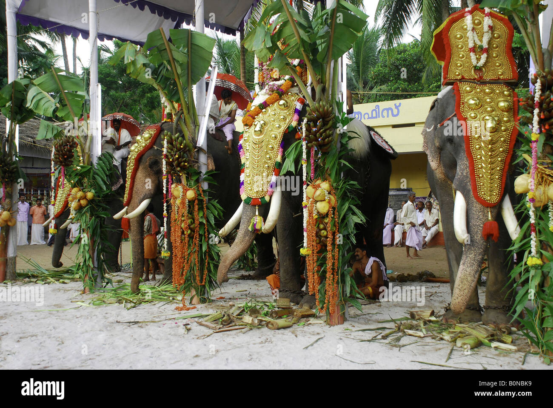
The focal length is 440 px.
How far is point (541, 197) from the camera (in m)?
3.391
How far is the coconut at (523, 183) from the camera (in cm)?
346.7
